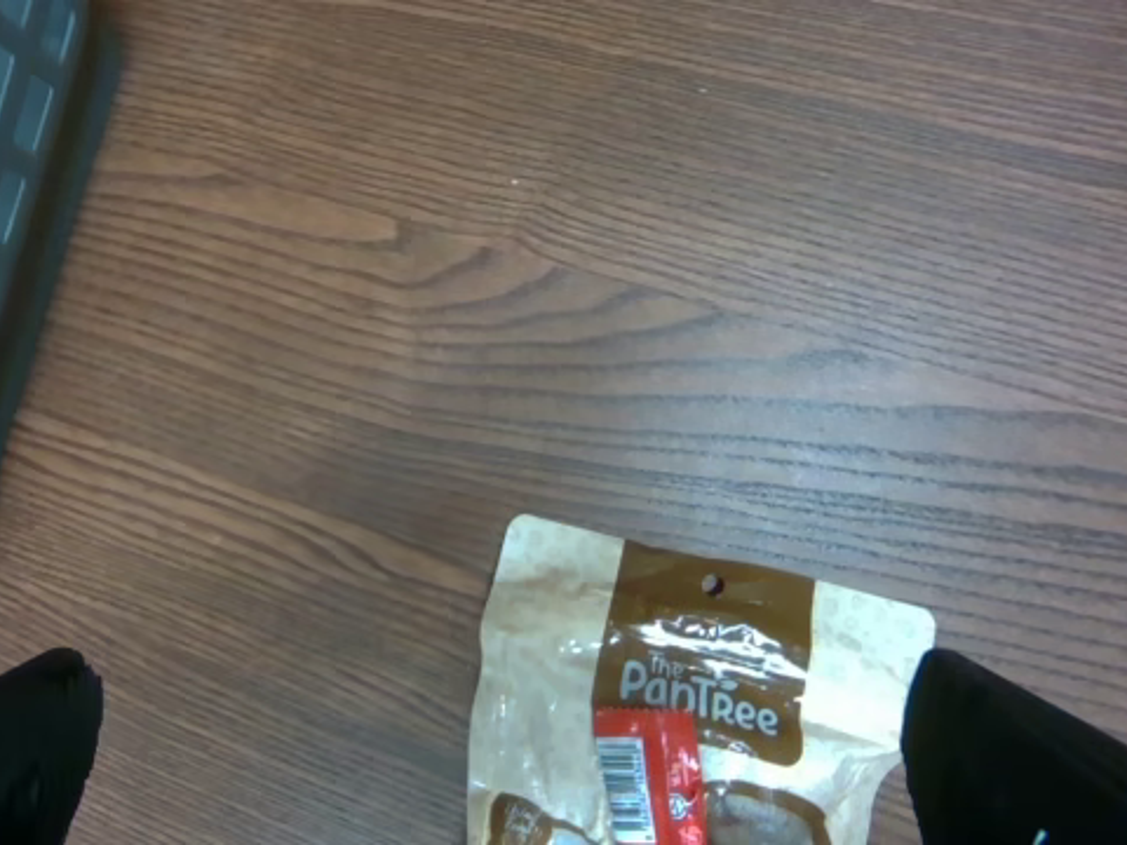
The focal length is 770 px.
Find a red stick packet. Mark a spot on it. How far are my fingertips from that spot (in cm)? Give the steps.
Where the fingertips would meet: at (482, 694), depth ≈ 9.5 cm
Red stick packet: at (644, 738), depth ≈ 26.1 cm
Forward = object depth − fingertip depth = 26.1 − 9.5 = 16.6 cm
Right of the fingertips ≈ 5.4 cm
Down from the fingertips ≈ 7.4 cm
Straight-line distance = √(forward² + right² + down²) = √(16.6² + 5.4² + 7.4²) = 19.0 cm
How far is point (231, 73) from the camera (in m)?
0.331
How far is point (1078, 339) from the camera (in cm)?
27.1
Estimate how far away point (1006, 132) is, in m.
0.281
